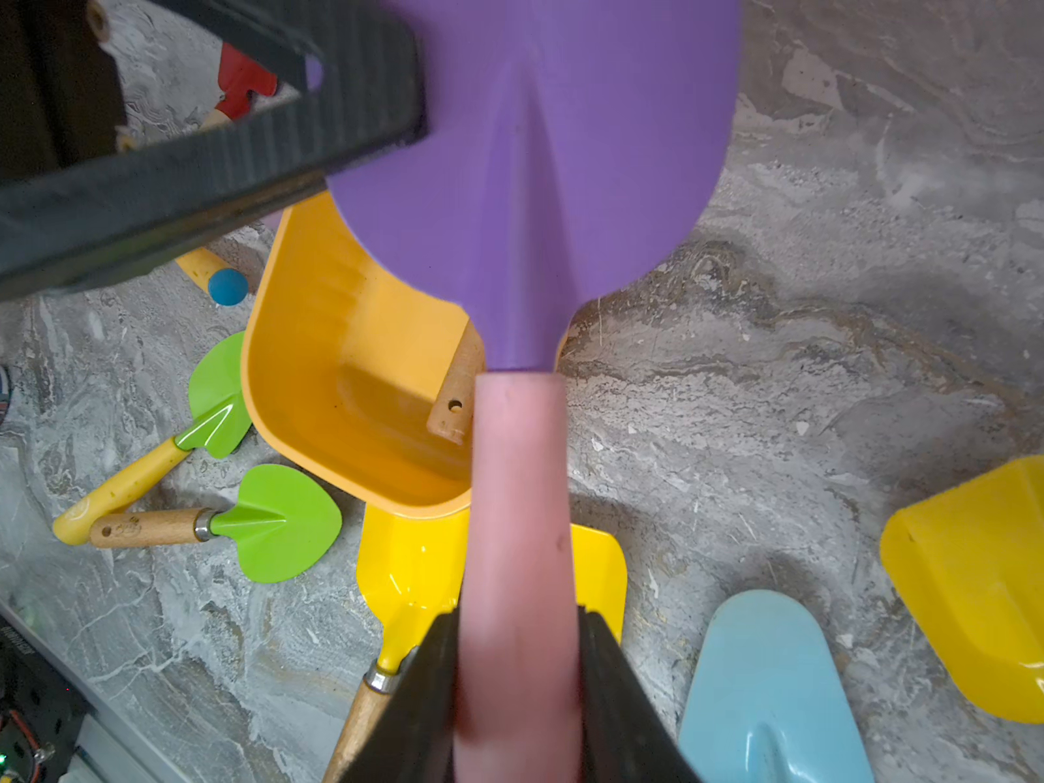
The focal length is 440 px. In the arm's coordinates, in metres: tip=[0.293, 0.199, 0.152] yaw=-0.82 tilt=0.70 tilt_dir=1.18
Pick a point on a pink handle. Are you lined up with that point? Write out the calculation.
Pink handle: at (517, 528)
Where the gripper would land if lowered vertically: (524, 635)
Error right in the image: about 0.008 m
Error up in the image: about 0.024 m
Image right, in the arm's axes = (cos(yaw), sin(yaw)) = (cos(-0.82), sin(-0.82)) = (0.682, -0.731)
Image up, in the arm's axes = (-sin(yaw), cos(yaw)) = (0.731, 0.682)
Move = error right * image right + error up * image up = 0.008 * (0.682, -0.731) + 0.024 * (0.731, 0.682) = (0.023, 0.011) m
New position = tip + move = (0.293, 0.199) + (0.023, 0.011) = (0.316, 0.210) m
Distance to move = sqrt(0.023^2 + 0.011^2) = 0.025 m
Lined up (within 0.02 m)? 0.025 >= 0.02, so no
